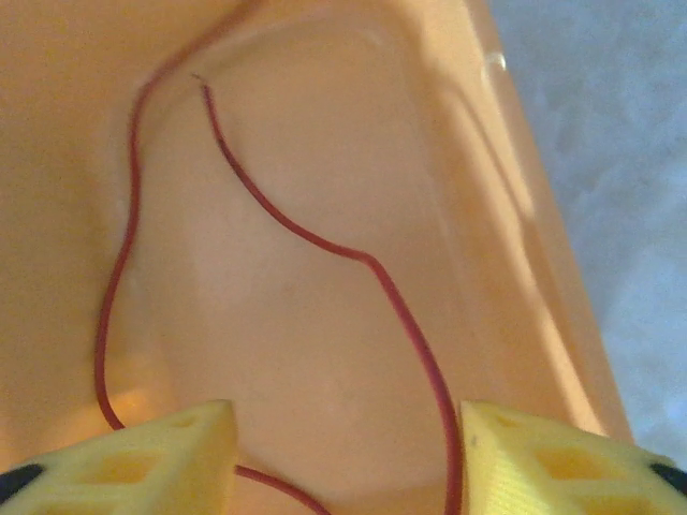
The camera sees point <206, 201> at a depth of 17 cm.
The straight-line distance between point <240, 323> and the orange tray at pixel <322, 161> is 7 cm.
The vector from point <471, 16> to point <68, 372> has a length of 16 cm.
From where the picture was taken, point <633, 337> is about 15 cm away.
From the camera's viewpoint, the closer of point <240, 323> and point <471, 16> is point <471, 16>.
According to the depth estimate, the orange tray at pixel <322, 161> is 17 cm from the camera.
